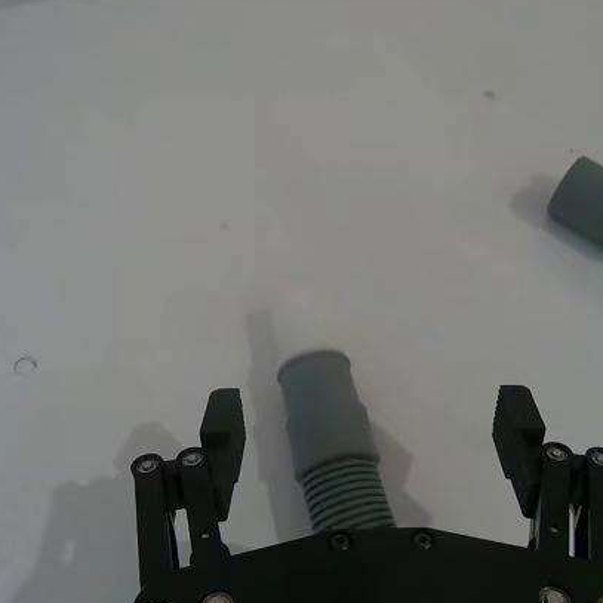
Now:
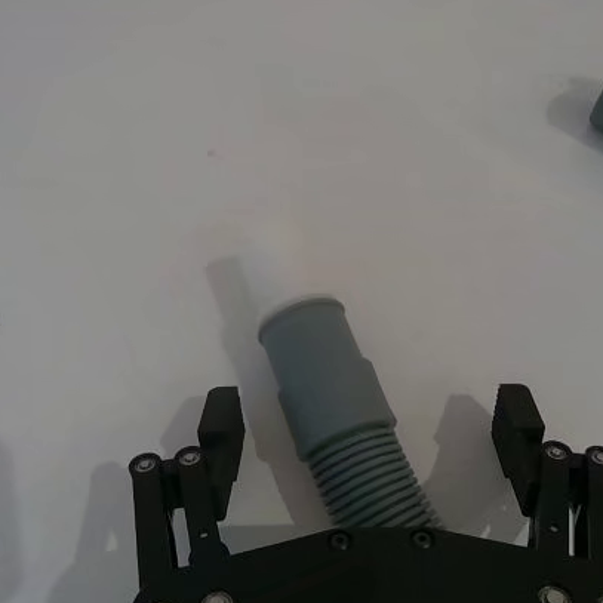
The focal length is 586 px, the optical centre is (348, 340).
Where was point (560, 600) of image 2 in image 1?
on the gripper
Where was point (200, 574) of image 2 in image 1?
on the gripper
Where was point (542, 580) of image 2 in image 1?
on the gripper
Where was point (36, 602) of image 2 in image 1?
out of view
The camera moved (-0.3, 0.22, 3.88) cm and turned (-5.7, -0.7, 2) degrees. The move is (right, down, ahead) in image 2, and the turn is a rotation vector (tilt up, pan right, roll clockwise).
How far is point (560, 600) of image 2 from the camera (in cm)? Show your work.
Same point in image 1: it moves with the camera, so can't triangulate
Estimated depth: about 10.2 cm
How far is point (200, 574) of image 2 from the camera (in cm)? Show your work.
Same point in image 1: it moves with the camera, so can't triangulate
Estimated depth: about 10.7 cm
